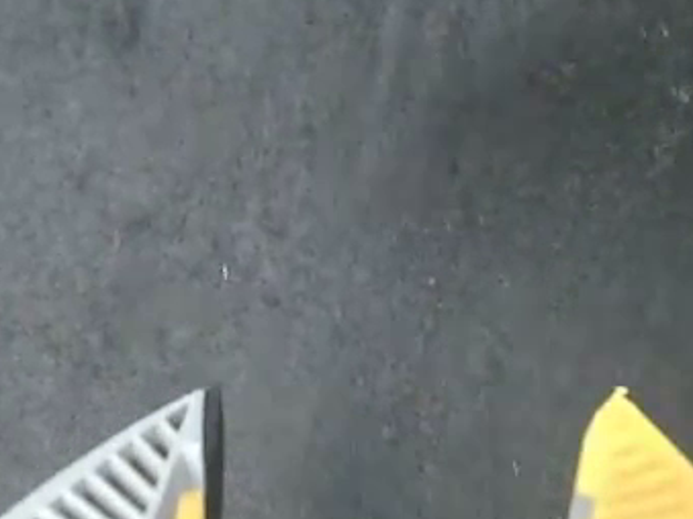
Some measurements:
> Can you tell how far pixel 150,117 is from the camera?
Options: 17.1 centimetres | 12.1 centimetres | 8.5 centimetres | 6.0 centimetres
17.1 centimetres
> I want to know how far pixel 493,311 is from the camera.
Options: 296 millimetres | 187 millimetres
187 millimetres
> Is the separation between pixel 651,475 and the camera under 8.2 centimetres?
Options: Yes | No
No
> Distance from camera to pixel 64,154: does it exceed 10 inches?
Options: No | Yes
No
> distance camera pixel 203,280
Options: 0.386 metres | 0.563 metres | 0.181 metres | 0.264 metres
0.181 metres
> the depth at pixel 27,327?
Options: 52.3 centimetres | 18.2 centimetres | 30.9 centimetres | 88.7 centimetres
18.2 centimetres
